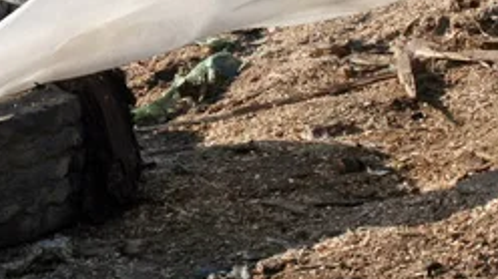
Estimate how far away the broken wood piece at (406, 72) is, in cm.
420.7
